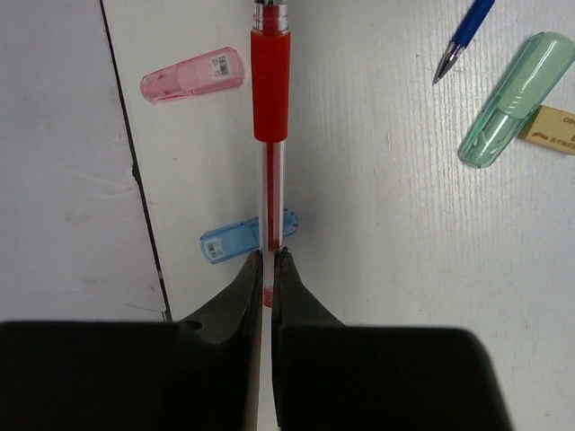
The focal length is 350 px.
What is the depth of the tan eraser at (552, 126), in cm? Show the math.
Actual size ≈ 2.2 cm
Opposite edges: (546, 147), (557, 110)
Size in pixels = √((557 − 546)² + (147 − 110)²) = 39 px
Depth = focal length × actual size ÷ size in pixels = 350 × 2.2 ÷ 39 = 19.7 cm
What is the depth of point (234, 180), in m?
0.284
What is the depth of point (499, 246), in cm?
24.8
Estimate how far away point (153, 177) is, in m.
0.303
